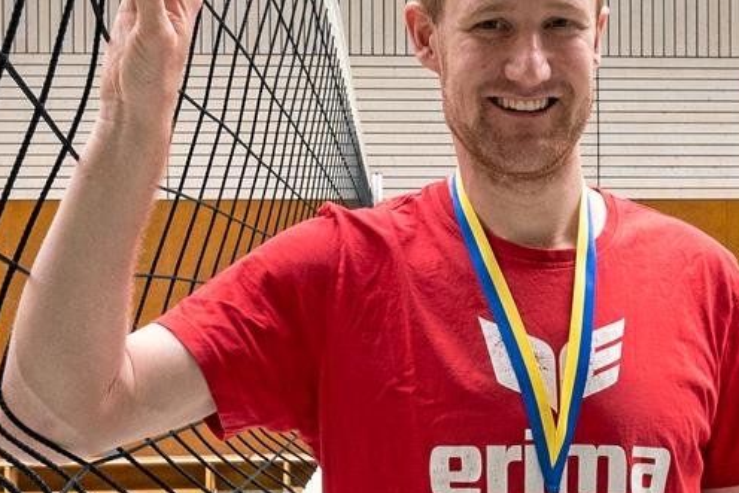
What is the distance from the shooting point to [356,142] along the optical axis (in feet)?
17.7

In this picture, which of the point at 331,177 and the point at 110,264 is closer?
the point at 110,264

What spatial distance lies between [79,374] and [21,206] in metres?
9.68

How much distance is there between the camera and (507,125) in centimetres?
129

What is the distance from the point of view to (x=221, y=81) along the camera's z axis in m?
9.71

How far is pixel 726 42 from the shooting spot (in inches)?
395

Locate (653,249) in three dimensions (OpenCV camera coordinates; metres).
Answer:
(0.37, 0.00, 1.37)

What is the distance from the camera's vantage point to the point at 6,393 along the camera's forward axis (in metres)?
1.10

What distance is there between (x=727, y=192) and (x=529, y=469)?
30.6ft

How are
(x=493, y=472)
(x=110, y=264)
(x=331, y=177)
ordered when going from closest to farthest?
(x=110, y=264), (x=493, y=472), (x=331, y=177)

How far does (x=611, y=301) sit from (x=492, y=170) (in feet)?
0.72

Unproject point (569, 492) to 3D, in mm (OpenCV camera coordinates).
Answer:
(230, 284, 1213)

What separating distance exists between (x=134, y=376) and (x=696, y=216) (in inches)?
369

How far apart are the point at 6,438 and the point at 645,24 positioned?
9722 millimetres

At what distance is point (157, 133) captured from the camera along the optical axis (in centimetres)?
102

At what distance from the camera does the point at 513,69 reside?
1262 mm

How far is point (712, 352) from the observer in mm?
1323

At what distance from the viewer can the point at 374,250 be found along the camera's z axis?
139 cm

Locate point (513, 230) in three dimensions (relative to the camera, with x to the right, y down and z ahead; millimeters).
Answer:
(185, -21, 1384)

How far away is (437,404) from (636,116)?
9.24 meters

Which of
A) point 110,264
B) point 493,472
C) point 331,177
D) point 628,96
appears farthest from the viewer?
point 628,96

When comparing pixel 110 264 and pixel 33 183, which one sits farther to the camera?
pixel 33 183

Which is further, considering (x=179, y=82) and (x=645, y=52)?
(x=645, y=52)
